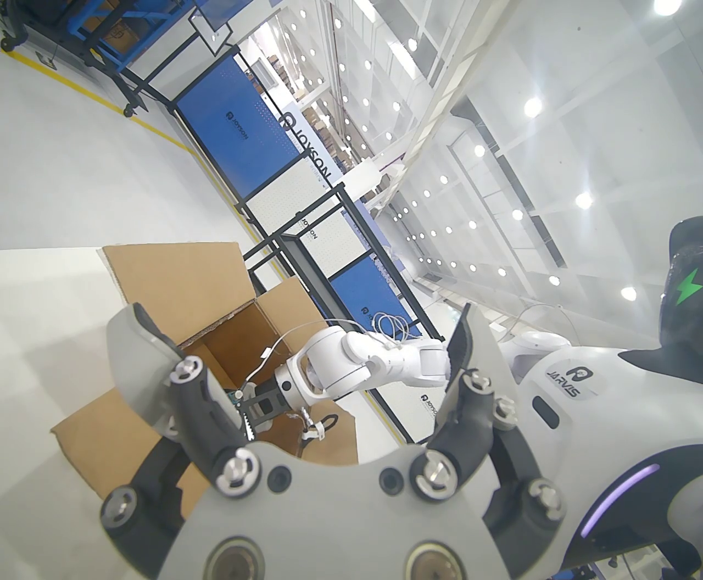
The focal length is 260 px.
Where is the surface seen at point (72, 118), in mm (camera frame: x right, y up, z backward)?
(-1635, 1089, -1465)

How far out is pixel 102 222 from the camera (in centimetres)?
129.5

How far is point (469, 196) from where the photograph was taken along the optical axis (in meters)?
5.762

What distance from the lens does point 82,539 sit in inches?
8.98

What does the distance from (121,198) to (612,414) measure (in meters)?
2.178

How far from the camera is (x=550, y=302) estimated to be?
561.3cm

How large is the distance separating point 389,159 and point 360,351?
6.147m

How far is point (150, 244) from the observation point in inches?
11.31

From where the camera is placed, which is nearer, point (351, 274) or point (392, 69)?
point (351, 274)

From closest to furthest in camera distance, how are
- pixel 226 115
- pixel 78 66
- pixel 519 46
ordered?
pixel 78 66, pixel 226 115, pixel 519 46

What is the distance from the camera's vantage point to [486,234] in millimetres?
6137

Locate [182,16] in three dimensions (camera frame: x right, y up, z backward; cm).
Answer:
(-141.6, 256.6, -218.3)

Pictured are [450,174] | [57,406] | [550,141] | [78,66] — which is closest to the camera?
[57,406]

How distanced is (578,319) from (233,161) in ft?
22.137

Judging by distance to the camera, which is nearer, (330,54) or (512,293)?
(330,54)

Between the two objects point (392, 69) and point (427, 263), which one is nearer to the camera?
point (392, 69)

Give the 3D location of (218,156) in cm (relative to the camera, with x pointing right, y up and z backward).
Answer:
(-140.6, 165.4, -309.3)

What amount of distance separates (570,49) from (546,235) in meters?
2.993

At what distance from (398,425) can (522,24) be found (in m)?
5.593

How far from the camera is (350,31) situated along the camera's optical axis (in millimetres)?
4481

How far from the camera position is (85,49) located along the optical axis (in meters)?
1.739

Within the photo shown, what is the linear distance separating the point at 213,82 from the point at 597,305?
23.607 feet

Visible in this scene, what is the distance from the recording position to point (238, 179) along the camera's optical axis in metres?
3.128
